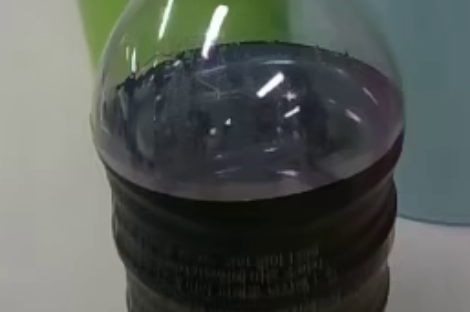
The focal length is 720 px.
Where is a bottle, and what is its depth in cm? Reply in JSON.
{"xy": [249, 139], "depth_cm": 13.4}
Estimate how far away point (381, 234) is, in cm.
15.9
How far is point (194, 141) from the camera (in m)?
0.14
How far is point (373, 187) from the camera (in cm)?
14.7
